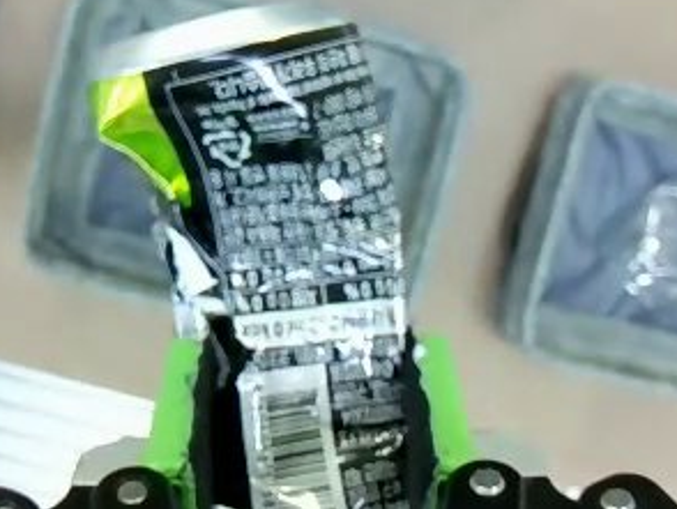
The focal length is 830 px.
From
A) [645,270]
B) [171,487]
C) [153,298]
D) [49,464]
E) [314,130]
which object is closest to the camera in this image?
[171,487]

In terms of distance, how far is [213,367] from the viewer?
140mm

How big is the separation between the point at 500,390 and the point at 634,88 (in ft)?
0.902

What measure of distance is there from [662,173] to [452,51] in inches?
8.42

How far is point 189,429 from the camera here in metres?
0.123

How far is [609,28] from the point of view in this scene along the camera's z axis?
66.8 centimetres

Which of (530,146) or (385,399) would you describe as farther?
(530,146)

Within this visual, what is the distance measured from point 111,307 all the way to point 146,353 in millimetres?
47

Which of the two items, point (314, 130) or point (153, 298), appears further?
point (153, 298)

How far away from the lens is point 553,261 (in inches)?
27.28

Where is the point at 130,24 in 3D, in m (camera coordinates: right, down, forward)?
(-0.153, -0.170, 0.597)

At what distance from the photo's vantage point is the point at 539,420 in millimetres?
729

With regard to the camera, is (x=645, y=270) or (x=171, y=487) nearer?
(x=171, y=487)

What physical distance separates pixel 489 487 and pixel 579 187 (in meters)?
0.607

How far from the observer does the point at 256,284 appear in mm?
137

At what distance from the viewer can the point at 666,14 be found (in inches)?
26.50

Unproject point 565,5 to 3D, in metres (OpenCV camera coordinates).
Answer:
(0.189, -0.199, 0.658)

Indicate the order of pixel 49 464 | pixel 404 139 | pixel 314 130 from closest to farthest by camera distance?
pixel 314 130
pixel 404 139
pixel 49 464

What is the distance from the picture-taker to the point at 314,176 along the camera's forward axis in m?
0.134

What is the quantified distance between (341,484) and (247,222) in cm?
4.8

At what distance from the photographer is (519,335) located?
63.1 cm

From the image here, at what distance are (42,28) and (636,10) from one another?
0.486 m

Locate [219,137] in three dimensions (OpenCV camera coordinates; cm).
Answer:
(-1.8, -1.8, 13.0)
